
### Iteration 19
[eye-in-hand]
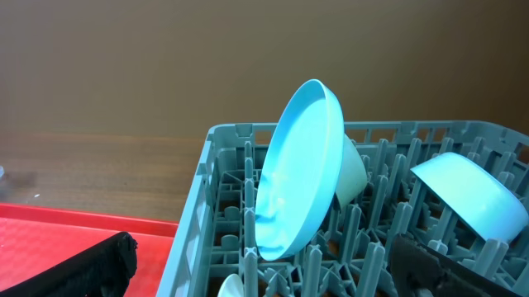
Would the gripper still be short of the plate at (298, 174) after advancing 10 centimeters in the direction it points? Yes.
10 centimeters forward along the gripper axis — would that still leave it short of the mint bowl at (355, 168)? Yes.

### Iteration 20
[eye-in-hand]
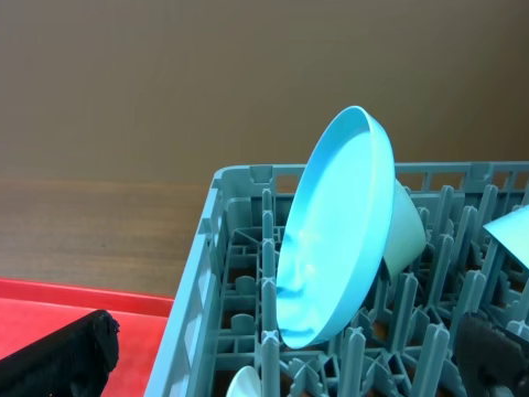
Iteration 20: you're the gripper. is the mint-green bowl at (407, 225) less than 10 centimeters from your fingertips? No.
